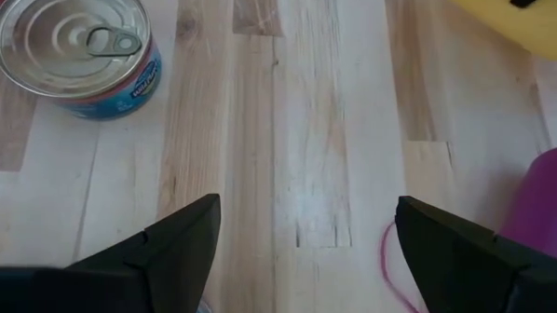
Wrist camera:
viewer distance to the tin can at (75, 47) (mm) = 181
viewer distance to the spot at pixel (502, 211) (mm) = 225
viewer distance to the spot at pixel (396, 294) (mm) = 200
viewer distance to the spot at pixel (516, 245) (mm) = 69
viewer distance to the spot at pixel (221, 244) (mm) = 197
viewer distance to the spot at pixel (178, 215) (mm) = 85
the spot at pixel (162, 178) range from camera (mm) = 204
depth to the spot at pixel (469, 223) (mm) = 82
